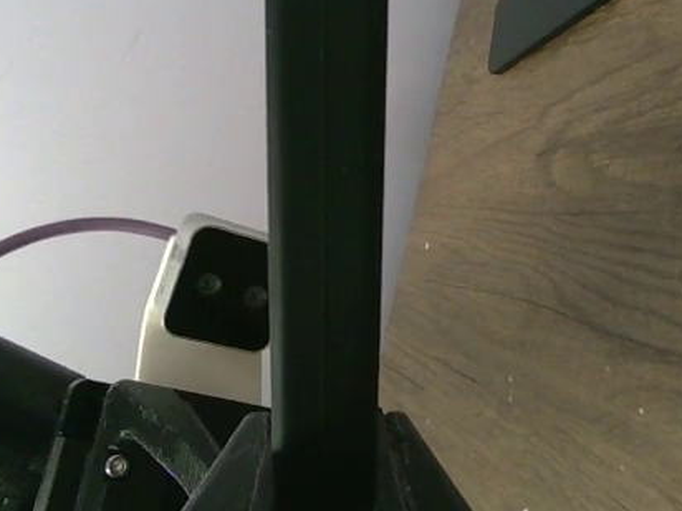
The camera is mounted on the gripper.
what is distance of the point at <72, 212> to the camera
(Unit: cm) Depth: 61.8 centimetres.
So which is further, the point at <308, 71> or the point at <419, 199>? That would be the point at <419, 199>.
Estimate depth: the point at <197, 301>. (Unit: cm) Estimated at 22.7 centimetres.
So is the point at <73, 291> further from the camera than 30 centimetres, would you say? Yes
